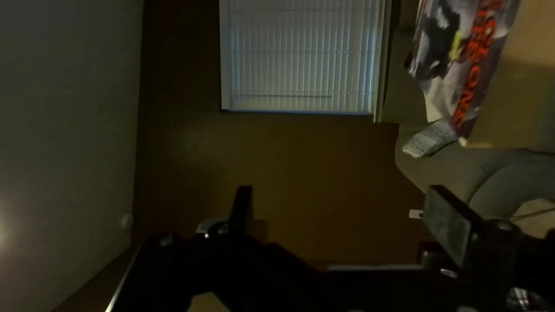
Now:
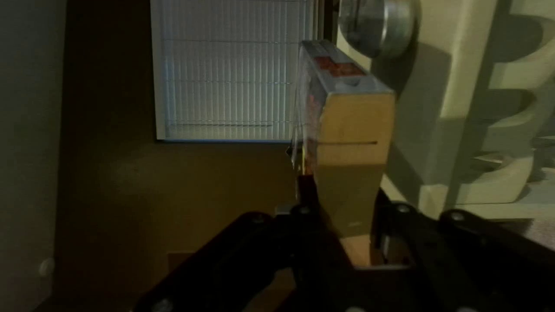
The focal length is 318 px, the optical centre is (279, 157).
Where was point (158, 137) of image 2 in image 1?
[222, 107]
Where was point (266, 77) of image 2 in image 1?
[329, 47]
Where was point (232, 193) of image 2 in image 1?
[290, 164]
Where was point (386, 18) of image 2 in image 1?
out of view
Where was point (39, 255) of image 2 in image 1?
[122, 210]
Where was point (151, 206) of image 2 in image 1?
[215, 172]
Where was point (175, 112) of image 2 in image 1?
[239, 82]
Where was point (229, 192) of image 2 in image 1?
[288, 162]
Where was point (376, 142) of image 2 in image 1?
moved
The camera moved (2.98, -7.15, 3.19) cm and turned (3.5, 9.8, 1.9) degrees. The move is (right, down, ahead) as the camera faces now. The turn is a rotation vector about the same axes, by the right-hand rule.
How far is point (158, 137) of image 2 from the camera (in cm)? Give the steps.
Match in image 1: (222, 107)
Lens distortion: small
Corrected for the turn = (222, 107) rotated by (-3.5, -9.8, -1.9) degrees = (163, 128)
Shift in y = 128 − 137 = -9 px, too small to triangulate
Estimated depth ≈ 240.5 cm
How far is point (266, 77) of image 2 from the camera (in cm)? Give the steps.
Match in image 1: (329, 47)
Lens distortion: small
Corrected for the turn = (329, 47) rotated by (-3.5, -9.8, -1.9) degrees = (271, 69)
Shift in y = 69 − 77 = -8 px, too small to triangulate
Estimated depth ≈ 241.3 cm
